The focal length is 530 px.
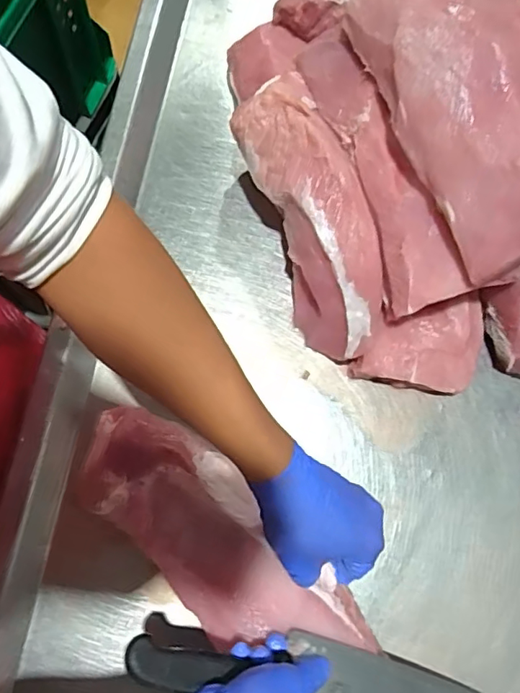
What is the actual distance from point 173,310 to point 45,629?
33.5cm

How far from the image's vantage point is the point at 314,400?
1.754 ft

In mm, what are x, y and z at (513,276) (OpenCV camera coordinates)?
(219, -61, 475)

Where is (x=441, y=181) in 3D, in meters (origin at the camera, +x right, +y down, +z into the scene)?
(0.149, -0.137, 0.449)

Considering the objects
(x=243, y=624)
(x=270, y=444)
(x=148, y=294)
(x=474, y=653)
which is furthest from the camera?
(x=474, y=653)

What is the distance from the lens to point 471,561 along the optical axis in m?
0.506

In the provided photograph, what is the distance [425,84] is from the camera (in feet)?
1.468

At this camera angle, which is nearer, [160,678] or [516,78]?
[160,678]

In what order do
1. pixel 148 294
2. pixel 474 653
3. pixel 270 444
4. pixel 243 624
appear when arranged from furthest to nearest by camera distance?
pixel 474 653
pixel 243 624
pixel 270 444
pixel 148 294

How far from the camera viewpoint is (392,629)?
1.616 feet

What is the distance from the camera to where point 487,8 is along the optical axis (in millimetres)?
439

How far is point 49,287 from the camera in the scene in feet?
1.046

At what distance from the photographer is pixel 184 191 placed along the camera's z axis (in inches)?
22.92

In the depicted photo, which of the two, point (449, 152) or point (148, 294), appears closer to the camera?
point (148, 294)

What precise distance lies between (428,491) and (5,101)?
0.475 m

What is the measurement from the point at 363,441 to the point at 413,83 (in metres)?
0.326

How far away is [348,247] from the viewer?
0.480 meters

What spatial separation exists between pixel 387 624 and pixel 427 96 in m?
0.468

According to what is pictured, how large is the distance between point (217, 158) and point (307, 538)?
0.421m

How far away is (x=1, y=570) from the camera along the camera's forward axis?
0.455 metres

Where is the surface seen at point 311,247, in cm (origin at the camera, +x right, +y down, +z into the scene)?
(4.6, -9.1, 49.2)

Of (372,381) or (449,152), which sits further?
(372,381)

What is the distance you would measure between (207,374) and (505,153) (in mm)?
291
